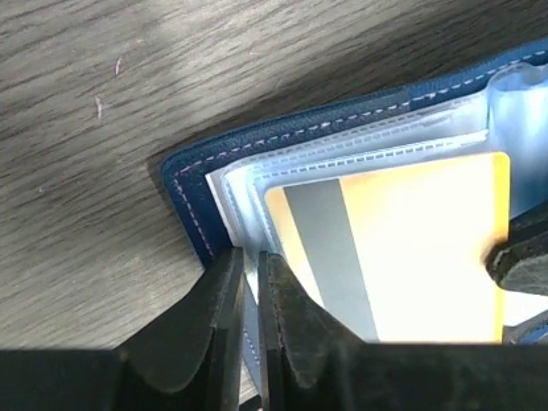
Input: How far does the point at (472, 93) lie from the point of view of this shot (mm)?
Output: 129mm
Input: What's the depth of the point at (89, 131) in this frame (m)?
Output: 0.116m
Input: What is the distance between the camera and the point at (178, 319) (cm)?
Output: 9.5cm
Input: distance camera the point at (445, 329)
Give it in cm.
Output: 16.8cm
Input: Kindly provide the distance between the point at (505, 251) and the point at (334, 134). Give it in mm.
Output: 54mm
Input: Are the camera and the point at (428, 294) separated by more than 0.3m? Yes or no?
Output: no
